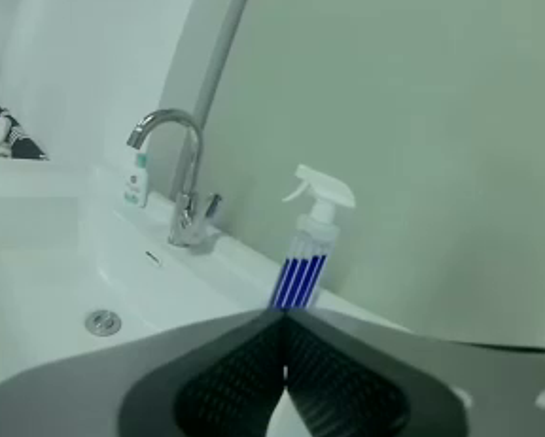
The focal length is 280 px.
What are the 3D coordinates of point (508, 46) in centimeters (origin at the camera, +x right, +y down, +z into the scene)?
(49.2, -34.3, 41.5)

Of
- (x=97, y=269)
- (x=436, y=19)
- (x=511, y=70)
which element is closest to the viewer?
(x=511, y=70)

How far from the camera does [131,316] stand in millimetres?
543

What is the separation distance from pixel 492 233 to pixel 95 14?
1.527 metres

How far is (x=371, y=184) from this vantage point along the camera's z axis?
60.2 cm

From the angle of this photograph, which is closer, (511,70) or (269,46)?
(511,70)

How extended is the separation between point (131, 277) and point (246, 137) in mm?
446

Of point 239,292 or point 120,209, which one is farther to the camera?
point 120,209

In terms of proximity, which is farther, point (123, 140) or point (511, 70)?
point (123, 140)

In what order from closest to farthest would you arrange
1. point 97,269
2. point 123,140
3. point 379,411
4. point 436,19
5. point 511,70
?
1. point 379,411
2. point 511,70
3. point 436,19
4. point 97,269
5. point 123,140

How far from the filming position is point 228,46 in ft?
2.428

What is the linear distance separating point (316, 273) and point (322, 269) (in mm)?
10

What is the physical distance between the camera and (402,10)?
0.509 metres

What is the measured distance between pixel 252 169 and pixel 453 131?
49.2 cm

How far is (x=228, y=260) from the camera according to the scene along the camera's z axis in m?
0.562

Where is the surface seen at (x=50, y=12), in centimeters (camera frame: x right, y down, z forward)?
(-144.1, -123.4, 126.3)

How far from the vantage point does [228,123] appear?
2.528 feet

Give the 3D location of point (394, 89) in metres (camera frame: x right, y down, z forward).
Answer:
(0.268, -0.278, 0.550)

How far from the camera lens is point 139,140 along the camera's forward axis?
416 mm

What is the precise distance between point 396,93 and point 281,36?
0.350 m

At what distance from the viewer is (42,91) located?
1.213 meters

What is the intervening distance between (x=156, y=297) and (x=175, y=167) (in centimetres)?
43.1

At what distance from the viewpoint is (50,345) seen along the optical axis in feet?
1.341
